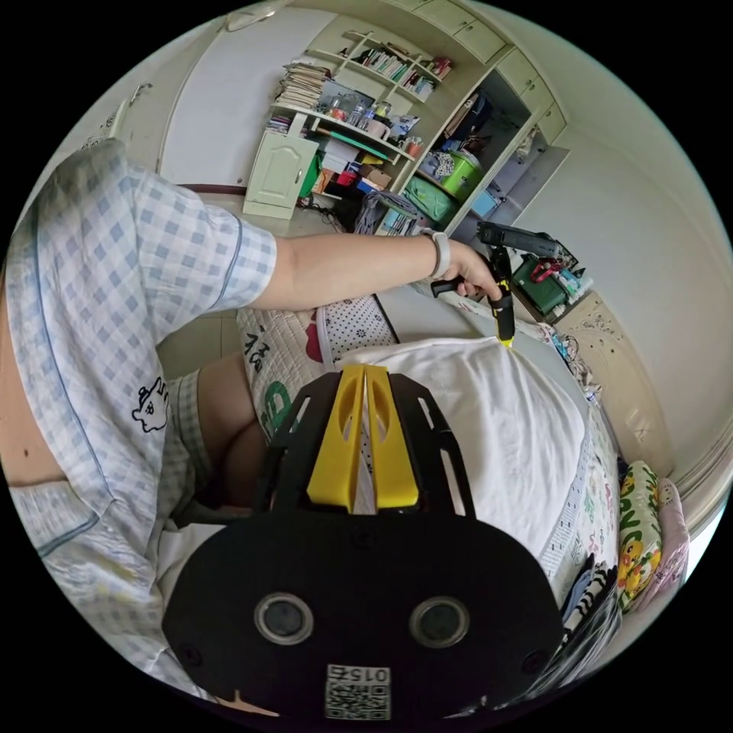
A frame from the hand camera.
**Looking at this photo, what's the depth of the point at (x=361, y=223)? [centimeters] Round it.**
154 cm.

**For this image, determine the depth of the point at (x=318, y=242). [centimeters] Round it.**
21 cm.

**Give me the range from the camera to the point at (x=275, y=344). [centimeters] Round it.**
27 cm.

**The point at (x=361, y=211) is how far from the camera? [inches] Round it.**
58 in.

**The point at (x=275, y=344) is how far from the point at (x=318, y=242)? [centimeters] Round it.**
14 cm.

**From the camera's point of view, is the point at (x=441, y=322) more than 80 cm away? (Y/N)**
N.

